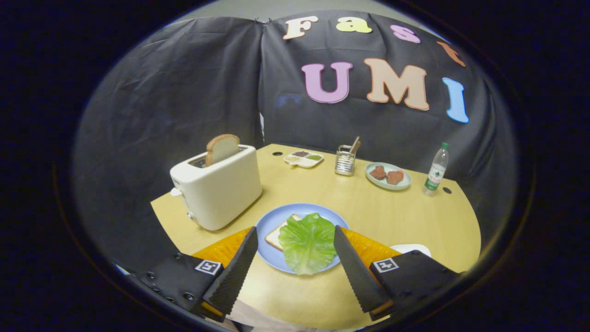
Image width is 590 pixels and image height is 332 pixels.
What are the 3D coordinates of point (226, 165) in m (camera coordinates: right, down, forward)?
(-0.153, -0.015, 0.294)

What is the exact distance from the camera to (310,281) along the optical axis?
203mm

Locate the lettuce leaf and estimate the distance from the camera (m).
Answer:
(308, 242), 0.263 m

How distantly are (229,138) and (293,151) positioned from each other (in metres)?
0.550

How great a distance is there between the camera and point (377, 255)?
8.1 centimetres

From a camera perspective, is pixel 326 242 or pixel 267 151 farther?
pixel 267 151

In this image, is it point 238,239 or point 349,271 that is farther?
point 238,239

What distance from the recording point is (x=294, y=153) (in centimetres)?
75.8

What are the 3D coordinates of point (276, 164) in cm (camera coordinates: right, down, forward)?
(-9.7, -3.7, 66.1)

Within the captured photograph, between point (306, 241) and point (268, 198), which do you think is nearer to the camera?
point (306, 241)

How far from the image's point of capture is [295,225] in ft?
1.003

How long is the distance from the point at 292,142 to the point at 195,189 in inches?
34.44

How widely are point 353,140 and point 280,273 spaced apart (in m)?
0.851

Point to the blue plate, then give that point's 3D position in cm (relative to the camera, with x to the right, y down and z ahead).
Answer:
[277,219], at (-5.0, 12.9, 34.0)

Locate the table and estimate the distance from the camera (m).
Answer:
[415, 216], 0.339 m

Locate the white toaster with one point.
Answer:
(216,189)

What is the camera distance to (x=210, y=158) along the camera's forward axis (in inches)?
10.76

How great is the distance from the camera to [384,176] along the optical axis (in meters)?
0.549

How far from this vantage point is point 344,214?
0.385 metres

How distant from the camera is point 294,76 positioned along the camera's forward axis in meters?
0.827

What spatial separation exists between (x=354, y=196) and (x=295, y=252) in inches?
11.71
